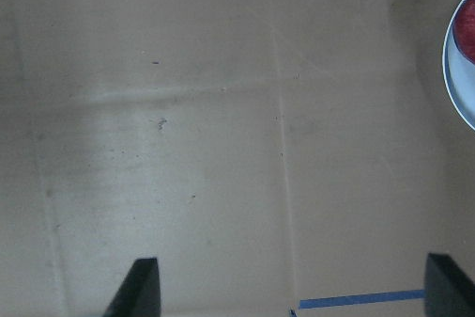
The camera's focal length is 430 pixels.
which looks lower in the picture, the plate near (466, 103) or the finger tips the finger tips
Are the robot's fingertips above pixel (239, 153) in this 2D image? no
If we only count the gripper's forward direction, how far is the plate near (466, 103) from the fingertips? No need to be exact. 11 inches
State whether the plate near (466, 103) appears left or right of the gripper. right
